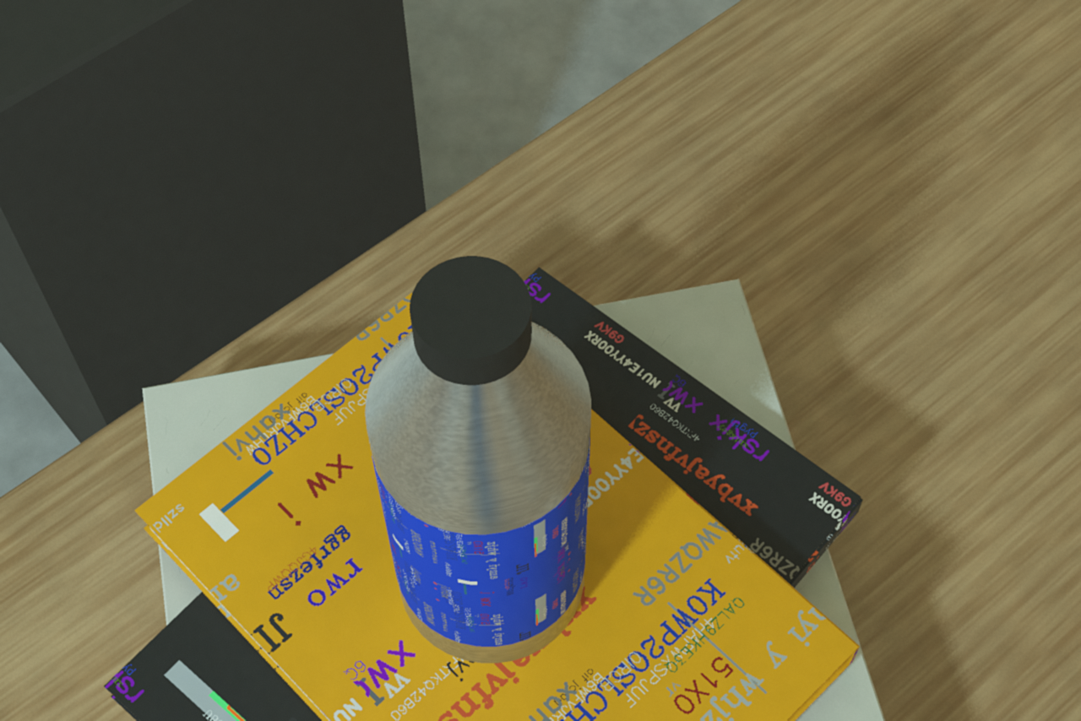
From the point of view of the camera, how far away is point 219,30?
1090 millimetres

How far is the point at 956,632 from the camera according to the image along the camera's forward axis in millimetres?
615

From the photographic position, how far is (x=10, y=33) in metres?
1.035

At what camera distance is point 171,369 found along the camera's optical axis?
1327 mm

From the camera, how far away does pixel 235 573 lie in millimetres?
545

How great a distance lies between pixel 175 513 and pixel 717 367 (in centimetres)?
20.6

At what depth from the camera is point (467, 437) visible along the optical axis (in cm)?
41.8

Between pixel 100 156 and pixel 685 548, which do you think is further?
pixel 100 156

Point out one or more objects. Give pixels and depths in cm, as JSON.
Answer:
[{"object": "bottle", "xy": [482, 464], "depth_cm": 42.3}]

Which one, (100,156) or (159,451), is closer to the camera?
(159,451)

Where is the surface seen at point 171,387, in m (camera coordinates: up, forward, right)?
(-0.010, 0.613, -0.138)

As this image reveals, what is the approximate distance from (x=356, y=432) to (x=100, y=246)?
646 millimetres

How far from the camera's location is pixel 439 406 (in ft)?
1.365

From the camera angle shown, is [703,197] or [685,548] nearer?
[685,548]

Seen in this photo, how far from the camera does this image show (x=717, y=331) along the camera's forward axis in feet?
2.047

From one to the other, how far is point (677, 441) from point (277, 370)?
15.3cm

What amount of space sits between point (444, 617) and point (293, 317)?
222 millimetres

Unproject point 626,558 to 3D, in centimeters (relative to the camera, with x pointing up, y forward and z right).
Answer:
(-6.6, 54.7, 2.9)
